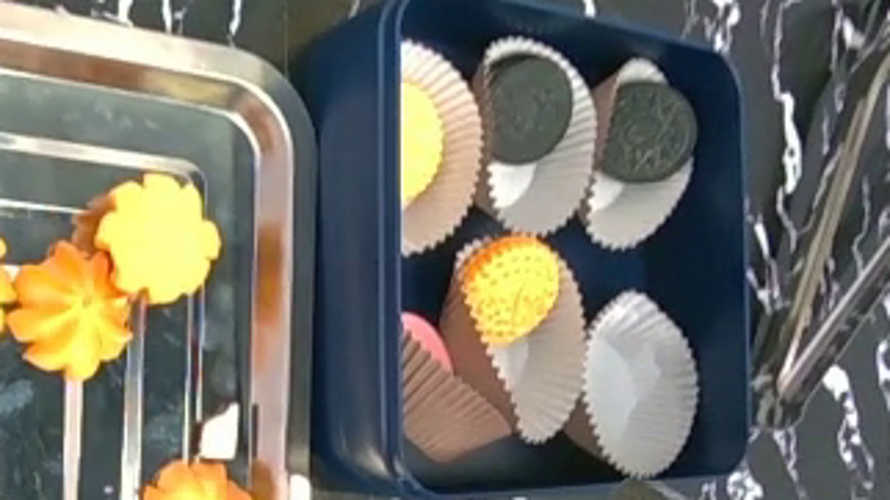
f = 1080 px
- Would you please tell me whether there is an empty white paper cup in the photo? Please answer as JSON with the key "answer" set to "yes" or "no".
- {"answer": "yes"}
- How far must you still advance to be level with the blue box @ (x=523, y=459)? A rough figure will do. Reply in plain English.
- That'd be 18 cm.
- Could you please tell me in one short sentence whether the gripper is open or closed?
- I can't tell, because the gripper's jaws aren't clearly visible in the photo.
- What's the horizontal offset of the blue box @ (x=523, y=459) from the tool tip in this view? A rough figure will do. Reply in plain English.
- Just about 9 cm right.
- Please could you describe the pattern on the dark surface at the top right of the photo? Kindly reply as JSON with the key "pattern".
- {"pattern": "white marble-like veins"}
